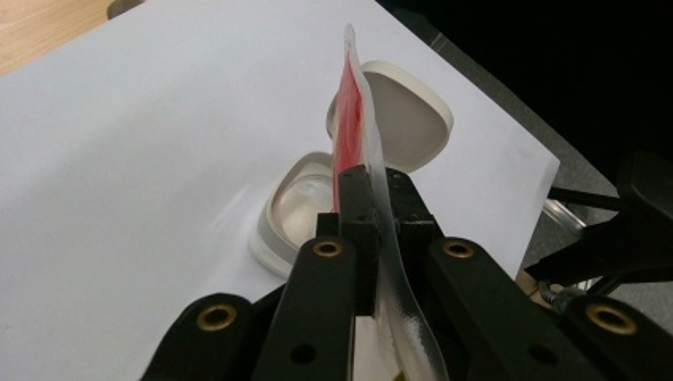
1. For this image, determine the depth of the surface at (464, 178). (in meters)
About 0.411 m.
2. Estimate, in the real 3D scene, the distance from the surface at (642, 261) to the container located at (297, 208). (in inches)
About 18.1 in.
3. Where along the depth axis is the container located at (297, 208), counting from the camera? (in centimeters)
About 28.5 cm.
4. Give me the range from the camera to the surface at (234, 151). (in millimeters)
About 333 mm.
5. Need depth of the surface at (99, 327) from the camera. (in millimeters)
About 252 mm.
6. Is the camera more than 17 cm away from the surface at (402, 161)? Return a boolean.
True
